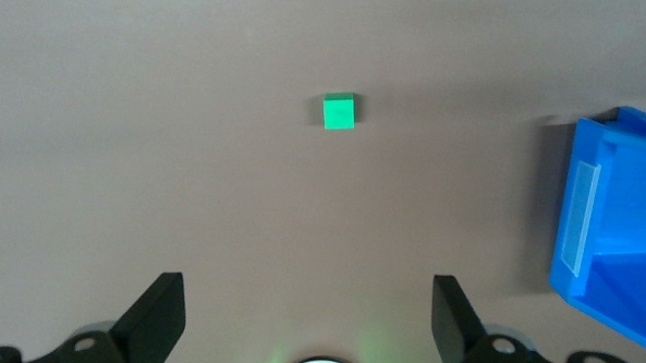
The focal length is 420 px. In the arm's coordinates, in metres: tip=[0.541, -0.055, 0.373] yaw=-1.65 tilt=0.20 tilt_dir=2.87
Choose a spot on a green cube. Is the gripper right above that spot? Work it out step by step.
Green cube: pixel (338, 105)
Spot straight below the gripper: (337, 111)
Error right in the image ~ 0.000 m
Error up in the image ~ 0.007 m
Image right, in the arm's axes = (cos(yaw), sin(yaw)) = (cos(-1.65), sin(-1.65)) = (-0.079, -0.997)
Image up, in the arm's axes = (-sin(yaw), cos(yaw)) = (0.997, -0.079)
Move = error right * image right + error up * image up = 0.000 * (-0.079, -0.997) + 0.007 * (0.997, -0.079) = (0.007, -0.001) m
New position = tip + move = (0.541, -0.055) + (0.007, -0.001) = (0.548, -0.056) m
Distance to move = sqrt(0.007**2 + (-0.001)**2) = 0.007 m
Lined up (within 0.02 m)? 0.007 < 0.02, so yes
